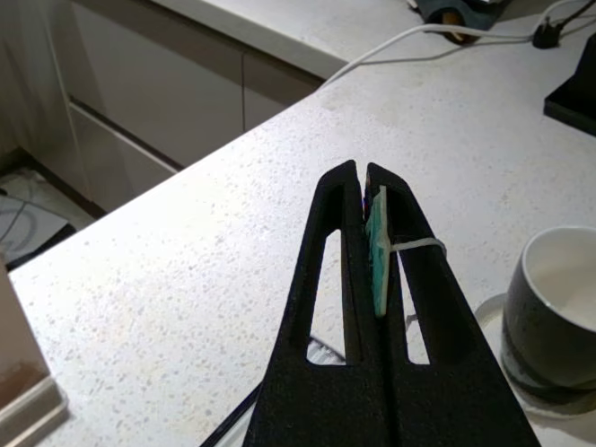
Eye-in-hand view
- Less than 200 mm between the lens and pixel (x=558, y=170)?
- No.
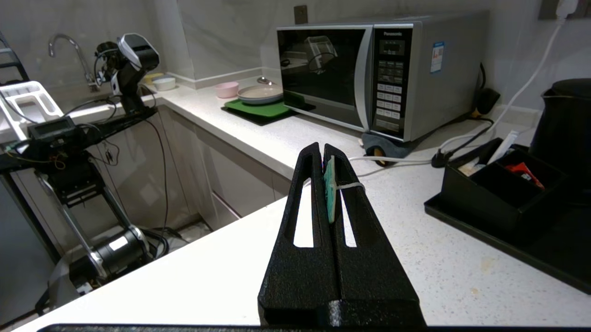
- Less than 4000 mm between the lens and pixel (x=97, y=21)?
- Yes.
